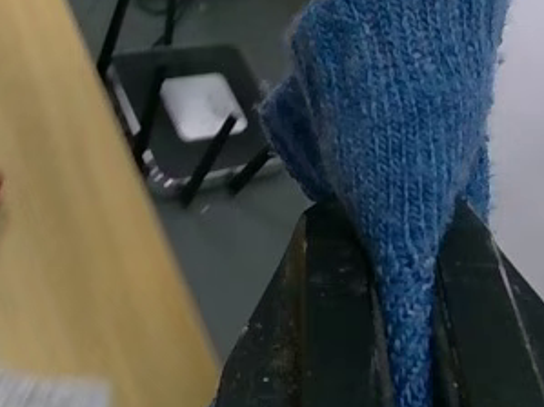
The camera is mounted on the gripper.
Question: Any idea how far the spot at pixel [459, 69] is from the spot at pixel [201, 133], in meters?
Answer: The distance is about 0.919 m.

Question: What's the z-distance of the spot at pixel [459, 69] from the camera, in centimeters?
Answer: Roughly 7.8 cm.

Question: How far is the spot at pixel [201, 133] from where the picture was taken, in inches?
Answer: About 38.8 in from the camera.

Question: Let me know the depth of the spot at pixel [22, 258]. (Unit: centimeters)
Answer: Roughly 21.5 cm from the viewpoint.

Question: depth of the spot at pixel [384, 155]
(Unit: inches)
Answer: About 3.0 in.

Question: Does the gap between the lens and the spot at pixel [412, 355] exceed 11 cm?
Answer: no

